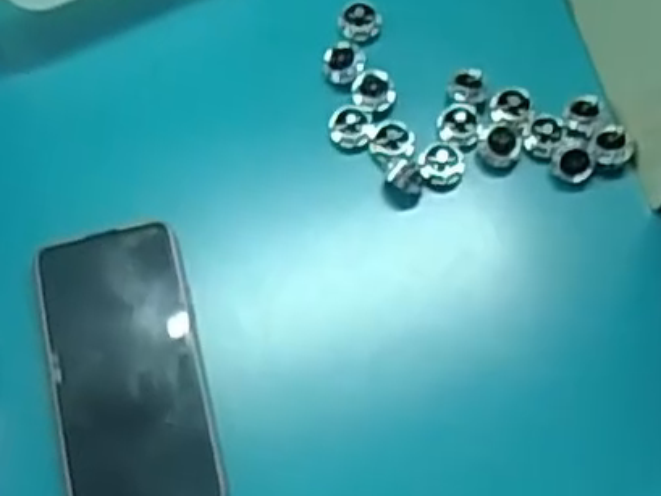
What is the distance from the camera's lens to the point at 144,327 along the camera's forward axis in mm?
551

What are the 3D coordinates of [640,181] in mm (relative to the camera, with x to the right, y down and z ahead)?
(185, -40, 593)

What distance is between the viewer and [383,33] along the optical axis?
25.27 inches

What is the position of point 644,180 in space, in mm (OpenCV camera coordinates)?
(187, -40, 593)

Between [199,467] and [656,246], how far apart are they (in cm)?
29.1

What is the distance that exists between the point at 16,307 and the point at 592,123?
351 millimetres

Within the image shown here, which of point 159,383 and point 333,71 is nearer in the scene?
point 159,383

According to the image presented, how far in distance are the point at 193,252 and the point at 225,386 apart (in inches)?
3.60

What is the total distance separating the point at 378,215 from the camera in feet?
1.976

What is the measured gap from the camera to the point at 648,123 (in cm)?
59.4

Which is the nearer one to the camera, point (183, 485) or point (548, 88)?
point (183, 485)

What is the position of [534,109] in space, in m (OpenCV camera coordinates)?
(0.124, -0.084, 0.606)

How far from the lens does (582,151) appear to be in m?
0.581

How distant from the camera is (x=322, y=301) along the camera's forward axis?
57.8 cm

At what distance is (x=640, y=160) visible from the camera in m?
0.596

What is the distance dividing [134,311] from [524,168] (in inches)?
9.52

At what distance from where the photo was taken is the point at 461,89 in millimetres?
612

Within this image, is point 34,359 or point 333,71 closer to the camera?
point 34,359

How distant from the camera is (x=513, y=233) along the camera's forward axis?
0.588 metres

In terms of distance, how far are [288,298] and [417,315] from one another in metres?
0.075

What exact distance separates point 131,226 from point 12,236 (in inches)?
2.83
